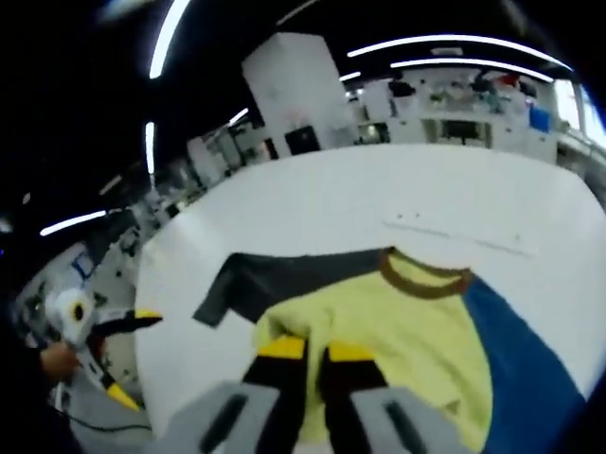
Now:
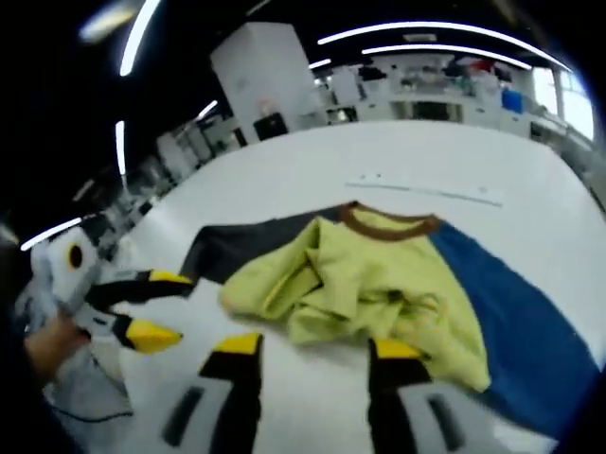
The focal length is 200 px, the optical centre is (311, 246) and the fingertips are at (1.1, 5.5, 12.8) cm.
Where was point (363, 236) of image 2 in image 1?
[398, 291]
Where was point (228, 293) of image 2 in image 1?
[259, 336]
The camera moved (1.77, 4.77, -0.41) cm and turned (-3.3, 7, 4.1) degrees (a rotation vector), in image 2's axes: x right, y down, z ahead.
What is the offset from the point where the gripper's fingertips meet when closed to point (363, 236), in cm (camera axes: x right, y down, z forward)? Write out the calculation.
In image 1: (398, 291)
Lens distortion: too large to triangulate
Depth by eye ≈ 24.9 cm
Right of the camera = (x - centre x) · depth / focal length = (363 - 311) · 24.9 / 200 = 6.5 cm
Down from the camera = (y - centre y) · depth / focal length = (236 - 246) · 24.9 / 200 = -1.2 cm
Offset = (right, down, depth) - fingertips = (6.5, -1.2, 24.9) - (1.1, 5.5, 12.8) = (5.4, -6.7, 12.1) cm
Between the fingers? no
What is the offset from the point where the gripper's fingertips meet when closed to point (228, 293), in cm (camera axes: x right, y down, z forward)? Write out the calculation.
In image 1: (259, 336)
Lens distortion: too large to triangulate
Depth by eye ≈ 23.4 cm
Right of the camera ≈ -10.6 cm
Down from the camera ≈ 6.0 cm
Offset = (right, down, depth) - fingertips = (-10.6, 6.0, 23.4) - (1.1, 5.5, 12.8) = (-11.7, 0.5, 10.6) cm
Between the fingers? no
